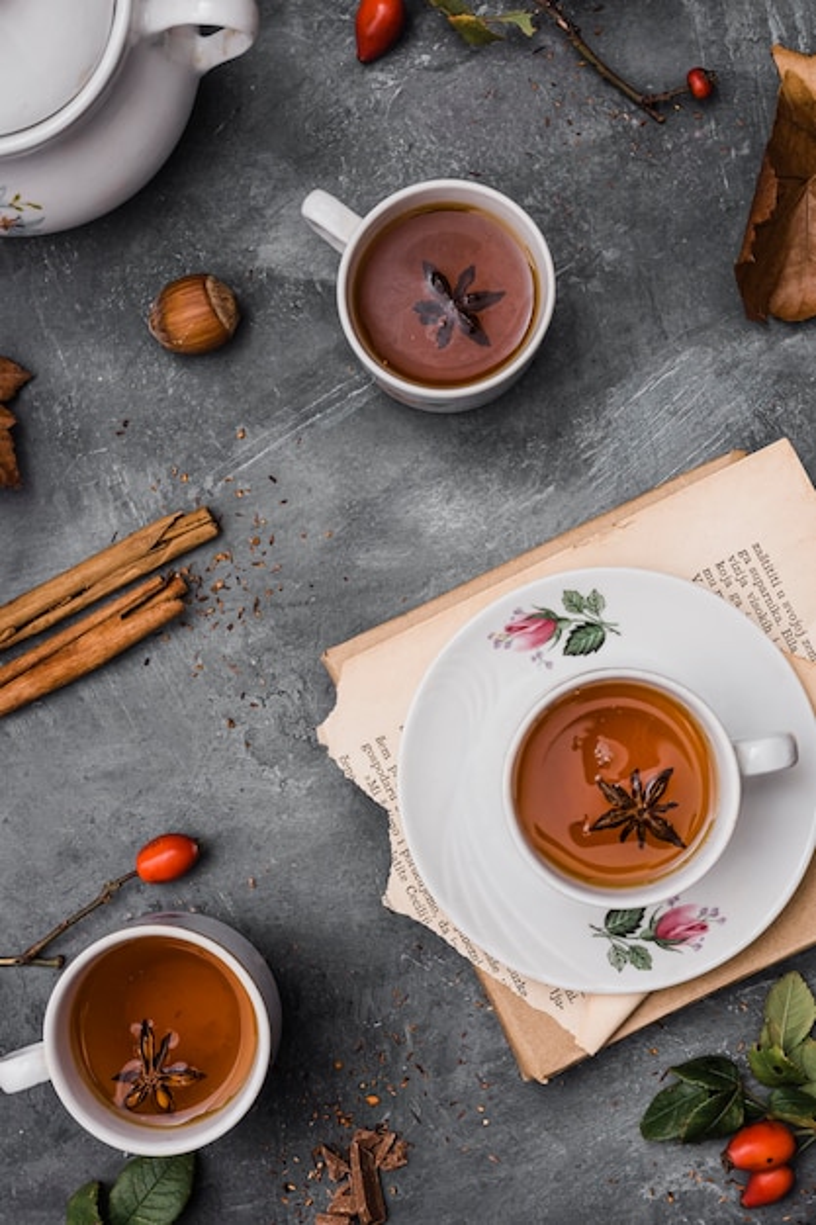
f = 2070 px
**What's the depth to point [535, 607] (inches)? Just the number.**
24.9

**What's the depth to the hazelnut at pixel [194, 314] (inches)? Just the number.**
26.3

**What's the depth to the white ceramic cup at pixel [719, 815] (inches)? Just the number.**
24.0

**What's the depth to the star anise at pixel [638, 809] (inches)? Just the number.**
24.4

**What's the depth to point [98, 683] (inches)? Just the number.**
27.0

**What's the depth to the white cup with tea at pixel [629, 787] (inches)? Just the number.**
24.6

